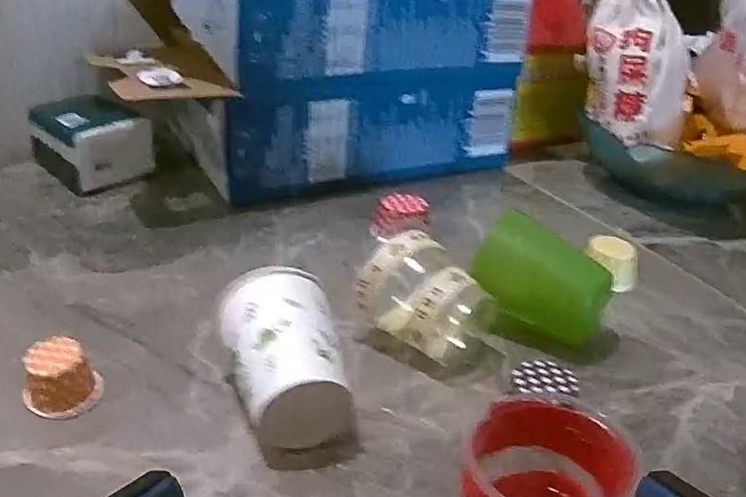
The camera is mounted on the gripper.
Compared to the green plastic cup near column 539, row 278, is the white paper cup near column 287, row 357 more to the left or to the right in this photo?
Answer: left
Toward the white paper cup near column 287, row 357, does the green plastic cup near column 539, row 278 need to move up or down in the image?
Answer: down
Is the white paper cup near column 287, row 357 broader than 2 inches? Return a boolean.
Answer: true
